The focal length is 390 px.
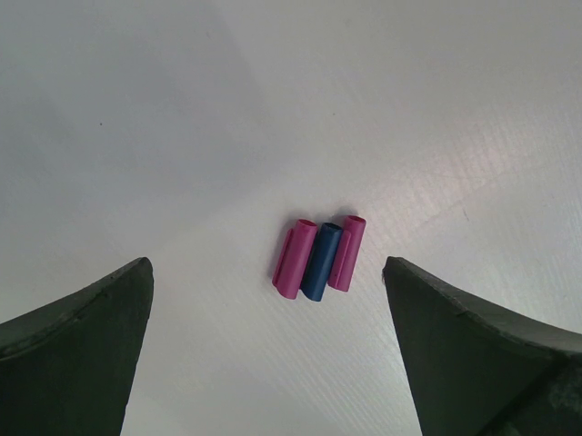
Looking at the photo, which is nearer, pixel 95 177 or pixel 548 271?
pixel 95 177

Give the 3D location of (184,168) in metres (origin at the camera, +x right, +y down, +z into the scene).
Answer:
(-0.051, -0.023, 0.183)

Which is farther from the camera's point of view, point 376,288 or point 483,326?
point 376,288

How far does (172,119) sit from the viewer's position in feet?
0.57

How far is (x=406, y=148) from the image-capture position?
202 mm

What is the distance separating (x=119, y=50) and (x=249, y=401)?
203mm

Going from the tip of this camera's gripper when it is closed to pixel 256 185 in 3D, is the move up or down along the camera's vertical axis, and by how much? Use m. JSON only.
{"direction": "up", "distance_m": 0.034}

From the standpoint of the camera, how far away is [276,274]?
0.21 m

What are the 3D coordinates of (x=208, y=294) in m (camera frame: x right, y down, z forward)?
(-0.044, 0.041, 0.207)

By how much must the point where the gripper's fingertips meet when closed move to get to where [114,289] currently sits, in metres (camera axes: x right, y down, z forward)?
(-0.042, 0.002, -0.040)

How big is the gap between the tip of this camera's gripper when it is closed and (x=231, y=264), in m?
0.06

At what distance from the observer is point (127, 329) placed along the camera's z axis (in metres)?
0.12

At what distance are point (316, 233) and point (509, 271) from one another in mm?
127

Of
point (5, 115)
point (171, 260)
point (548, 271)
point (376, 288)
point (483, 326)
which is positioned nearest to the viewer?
point (483, 326)

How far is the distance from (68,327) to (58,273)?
121 millimetres

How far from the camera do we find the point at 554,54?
201 mm

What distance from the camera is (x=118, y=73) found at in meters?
0.16

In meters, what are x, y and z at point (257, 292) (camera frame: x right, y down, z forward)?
(-0.018, 0.040, 0.213)

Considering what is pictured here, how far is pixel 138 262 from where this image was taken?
0.14 meters

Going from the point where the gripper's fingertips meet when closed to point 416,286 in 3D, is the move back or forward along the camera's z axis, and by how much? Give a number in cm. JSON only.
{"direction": "back", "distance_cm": 3.0}

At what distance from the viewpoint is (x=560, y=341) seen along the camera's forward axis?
0.234 feet

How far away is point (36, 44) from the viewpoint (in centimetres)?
15.4

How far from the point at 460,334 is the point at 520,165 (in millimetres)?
163

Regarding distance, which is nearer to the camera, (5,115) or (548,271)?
(5,115)

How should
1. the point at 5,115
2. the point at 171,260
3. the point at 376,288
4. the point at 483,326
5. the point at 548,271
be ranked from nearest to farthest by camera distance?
1. the point at 483,326
2. the point at 5,115
3. the point at 171,260
4. the point at 376,288
5. the point at 548,271

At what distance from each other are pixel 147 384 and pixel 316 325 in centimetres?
10.2

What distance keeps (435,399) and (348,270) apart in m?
0.10
